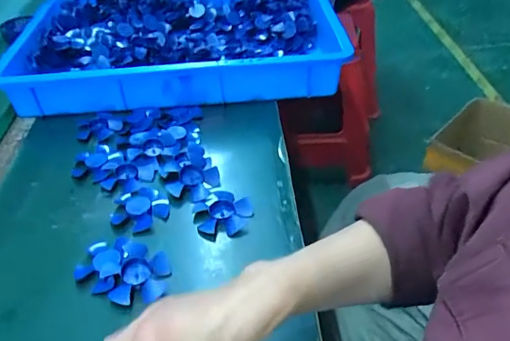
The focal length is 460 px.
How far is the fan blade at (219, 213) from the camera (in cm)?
55.6
